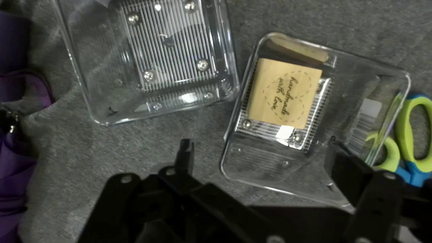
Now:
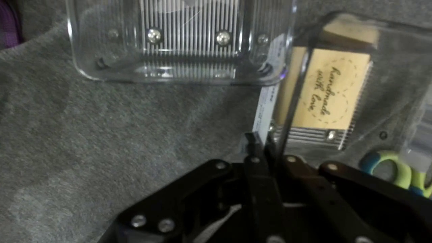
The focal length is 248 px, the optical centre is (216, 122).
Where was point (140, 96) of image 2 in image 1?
[146, 124]
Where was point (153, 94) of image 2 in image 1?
[156, 121]
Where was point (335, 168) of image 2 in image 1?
on the gripper
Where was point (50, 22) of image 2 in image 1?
[70, 83]
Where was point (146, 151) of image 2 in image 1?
[160, 167]
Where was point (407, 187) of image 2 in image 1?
[397, 162]
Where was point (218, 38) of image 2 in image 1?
[199, 65]
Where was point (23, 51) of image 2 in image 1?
[56, 108]
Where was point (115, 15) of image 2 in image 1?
[115, 67]
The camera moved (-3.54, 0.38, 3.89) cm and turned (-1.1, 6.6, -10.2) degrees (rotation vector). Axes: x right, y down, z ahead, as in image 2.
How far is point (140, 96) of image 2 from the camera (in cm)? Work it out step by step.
In image 1: (146, 124)
Lens distortion: small
Without the rotation = (146, 124) rotated by (1.1, -6.6, 10.2) degrees = (115, 104)
Shift in x = 115 − 140 = -25 px
Pixels from centre = 115 − 216 = -101 px
Depth = (focal length × move right − pixels from centre × move ahead) / shift = (248 × (-3.54) − (-101) × 3.89) / (-25) = (-877.92 − (-392.89)) / (-25) = -485.03 / (-25) = 19.4 cm
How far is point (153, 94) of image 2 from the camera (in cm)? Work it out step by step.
In image 1: (156, 121)
Lens distortion: small
Without the rotation = (156, 121) rotated by (1.1, -6.6, 10.2) degrees = (126, 103)
Shift in x = 126 − 153 = -27 px
Pixels from centre = 126 − 216 = -90 px
Depth = (focal length × move right − pixels from centre × move ahead) / shift = (248 × (-3.54) − (-90) × 3.89) / (-27) = (-877.92 − (-350.1)) / (-27) = -527.82 / (-27) = 19.5 cm
